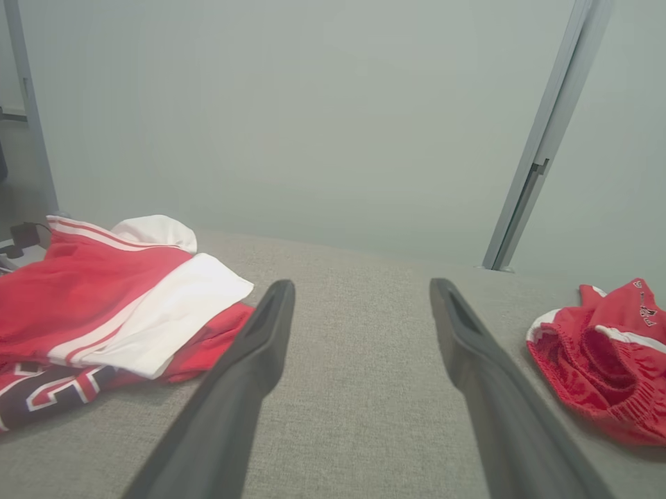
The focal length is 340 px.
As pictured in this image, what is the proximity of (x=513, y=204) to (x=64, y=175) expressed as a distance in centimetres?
96.4

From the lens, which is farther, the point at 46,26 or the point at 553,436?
the point at 46,26

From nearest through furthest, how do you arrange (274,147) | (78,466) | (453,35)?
(78,466), (453,35), (274,147)

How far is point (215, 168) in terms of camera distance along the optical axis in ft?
2.404

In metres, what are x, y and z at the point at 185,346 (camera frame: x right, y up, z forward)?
(-0.101, -0.067, 0.242)

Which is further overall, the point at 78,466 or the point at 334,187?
the point at 334,187

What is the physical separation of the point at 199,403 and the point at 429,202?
0.721 meters

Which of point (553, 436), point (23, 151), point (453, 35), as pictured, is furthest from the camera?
point (23, 151)

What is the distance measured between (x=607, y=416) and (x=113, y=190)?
0.895 metres

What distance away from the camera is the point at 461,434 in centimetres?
22.1

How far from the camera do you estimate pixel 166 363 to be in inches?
8.83

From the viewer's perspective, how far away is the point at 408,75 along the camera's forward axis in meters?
0.632

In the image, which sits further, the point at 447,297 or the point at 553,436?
the point at 447,297

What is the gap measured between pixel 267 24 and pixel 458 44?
0.341 meters

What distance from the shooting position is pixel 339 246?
31.08 inches

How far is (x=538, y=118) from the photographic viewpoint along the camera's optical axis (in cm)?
64.5

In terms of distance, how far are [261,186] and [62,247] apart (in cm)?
42.7

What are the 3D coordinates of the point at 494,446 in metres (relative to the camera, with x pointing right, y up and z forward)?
(0.030, -0.037, 0.059)

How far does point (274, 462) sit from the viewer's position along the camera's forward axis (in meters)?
0.201

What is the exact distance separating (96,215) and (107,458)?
743 mm

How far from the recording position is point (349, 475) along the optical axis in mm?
196

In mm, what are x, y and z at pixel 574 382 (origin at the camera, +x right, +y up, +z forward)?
(194, -107, 250)

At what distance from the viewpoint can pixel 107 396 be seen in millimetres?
231
